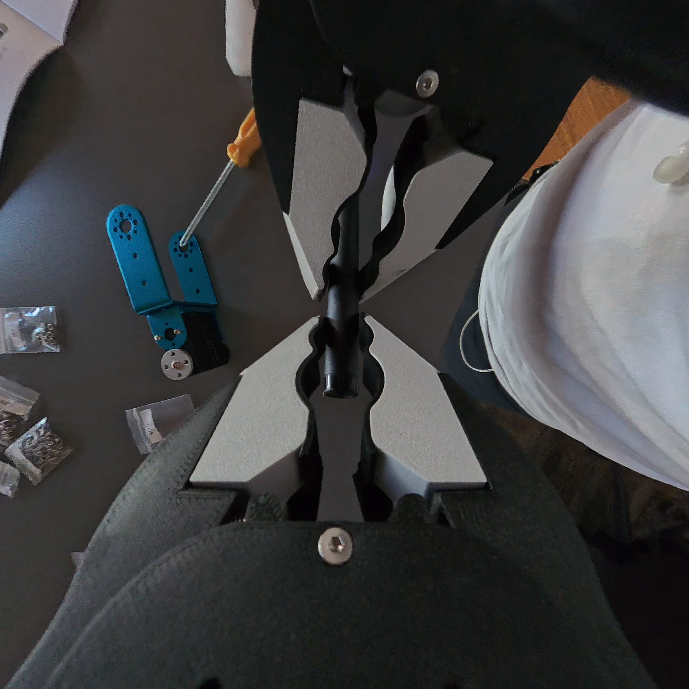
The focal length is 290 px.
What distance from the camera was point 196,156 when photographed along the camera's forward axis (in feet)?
0.726

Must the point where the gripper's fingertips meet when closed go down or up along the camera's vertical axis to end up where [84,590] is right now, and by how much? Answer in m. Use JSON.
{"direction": "down", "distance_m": 0.056}

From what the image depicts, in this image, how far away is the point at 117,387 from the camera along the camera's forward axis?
25.0cm

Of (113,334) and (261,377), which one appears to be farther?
(113,334)

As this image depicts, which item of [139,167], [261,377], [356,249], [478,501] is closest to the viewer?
[478,501]

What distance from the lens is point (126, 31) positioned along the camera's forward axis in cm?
21.6

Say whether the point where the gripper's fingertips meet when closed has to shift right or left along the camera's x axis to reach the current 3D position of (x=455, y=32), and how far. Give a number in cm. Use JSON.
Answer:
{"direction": "right", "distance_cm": 2.8}

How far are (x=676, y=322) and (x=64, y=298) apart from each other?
0.421m

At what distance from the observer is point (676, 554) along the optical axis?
0.871 meters

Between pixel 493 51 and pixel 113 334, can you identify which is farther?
pixel 113 334

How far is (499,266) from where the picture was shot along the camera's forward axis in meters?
0.285

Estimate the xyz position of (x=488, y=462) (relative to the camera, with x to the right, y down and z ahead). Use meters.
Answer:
(0.034, 0.028, 0.068)

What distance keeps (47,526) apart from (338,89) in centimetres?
41.7

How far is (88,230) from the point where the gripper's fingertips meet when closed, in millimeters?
238

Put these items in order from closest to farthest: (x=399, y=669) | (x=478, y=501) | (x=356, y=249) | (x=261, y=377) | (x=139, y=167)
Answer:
1. (x=399, y=669)
2. (x=478, y=501)
3. (x=261, y=377)
4. (x=356, y=249)
5. (x=139, y=167)

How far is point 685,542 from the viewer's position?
2.852 feet

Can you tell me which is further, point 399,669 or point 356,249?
point 356,249

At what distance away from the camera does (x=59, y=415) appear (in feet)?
0.848

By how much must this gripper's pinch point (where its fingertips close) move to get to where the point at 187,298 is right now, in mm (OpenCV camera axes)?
(-125, -22, 79)

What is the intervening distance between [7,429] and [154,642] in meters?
0.358

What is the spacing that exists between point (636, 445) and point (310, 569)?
0.281 metres

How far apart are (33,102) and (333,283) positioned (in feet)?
0.983

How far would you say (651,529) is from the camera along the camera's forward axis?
1.145 meters

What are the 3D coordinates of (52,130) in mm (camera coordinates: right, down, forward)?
(-232, -171, 230)

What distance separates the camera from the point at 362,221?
0.214 m

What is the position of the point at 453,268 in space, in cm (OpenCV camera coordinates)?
(8.0, -5.5, 21.1)

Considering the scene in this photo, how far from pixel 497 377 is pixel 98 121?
462 millimetres
